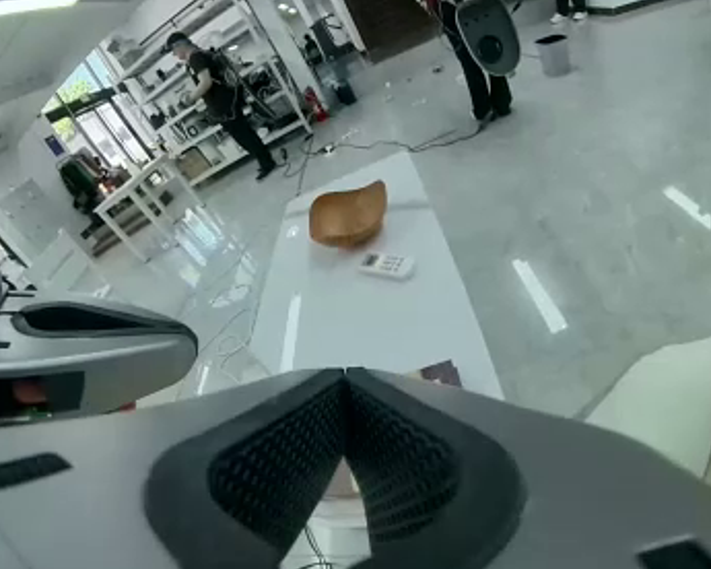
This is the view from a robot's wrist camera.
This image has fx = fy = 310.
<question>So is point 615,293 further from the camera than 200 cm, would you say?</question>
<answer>no</answer>
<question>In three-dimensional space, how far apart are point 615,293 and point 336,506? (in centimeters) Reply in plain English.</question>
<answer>In the real scene, point 615,293 and point 336,506 are separated by 95.7 cm, point to point.</answer>
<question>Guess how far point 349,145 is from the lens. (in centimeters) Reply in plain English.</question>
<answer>The camera is separated from point 349,145 by 263.2 cm.</answer>
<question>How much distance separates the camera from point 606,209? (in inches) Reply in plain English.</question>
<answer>Seen from the camera, point 606,209 lies at a depth of 40.2 in.</answer>
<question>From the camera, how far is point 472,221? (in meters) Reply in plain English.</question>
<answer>Seen from the camera, point 472,221 lies at a depth of 1.328 m.</answer>
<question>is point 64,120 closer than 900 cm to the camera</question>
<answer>yes</answer>
